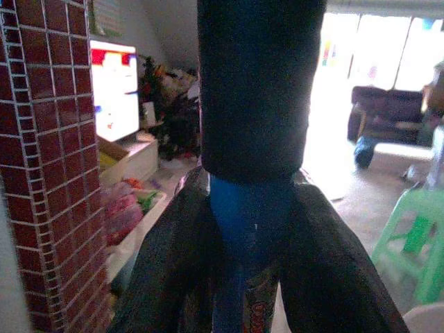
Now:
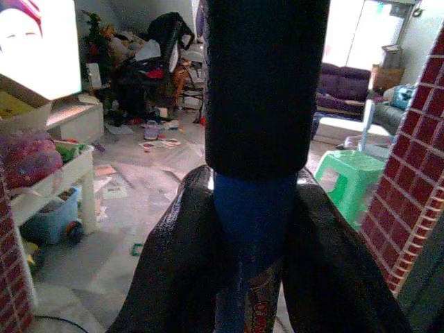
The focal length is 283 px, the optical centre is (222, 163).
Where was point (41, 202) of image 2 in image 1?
[125, 258]
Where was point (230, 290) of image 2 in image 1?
on the gripper
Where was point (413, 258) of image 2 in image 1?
out of view
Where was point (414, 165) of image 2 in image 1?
out of view
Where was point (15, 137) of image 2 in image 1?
[106, 196]
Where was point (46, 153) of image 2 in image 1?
[131, 209]
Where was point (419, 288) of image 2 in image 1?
out of view
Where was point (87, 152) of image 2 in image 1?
[160, 201]
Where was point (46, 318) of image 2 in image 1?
out of view
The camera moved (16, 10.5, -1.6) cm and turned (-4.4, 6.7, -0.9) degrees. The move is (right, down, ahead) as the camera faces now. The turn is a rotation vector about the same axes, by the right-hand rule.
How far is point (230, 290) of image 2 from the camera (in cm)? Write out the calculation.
Match in image 1: it moves with the camera, so can't triangulate
Estimated depth ~ 7.8 cm
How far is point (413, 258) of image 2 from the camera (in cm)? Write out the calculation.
Match in image 1: out of view, so can't triangulate
Estimated depth ~ 53.3 cm
